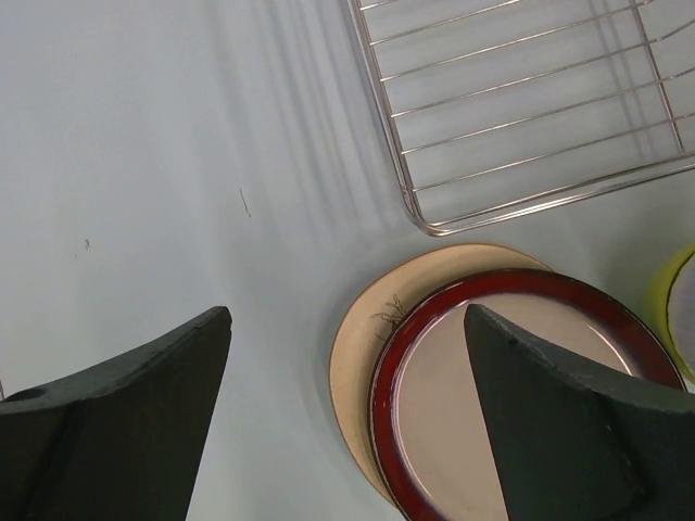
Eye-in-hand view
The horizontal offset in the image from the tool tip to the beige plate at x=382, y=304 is 1.0 in right.
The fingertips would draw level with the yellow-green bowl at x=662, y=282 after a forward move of 3.4 in.
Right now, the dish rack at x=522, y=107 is 10.6 in from the gripper tips.
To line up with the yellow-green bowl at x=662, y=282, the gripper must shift right.
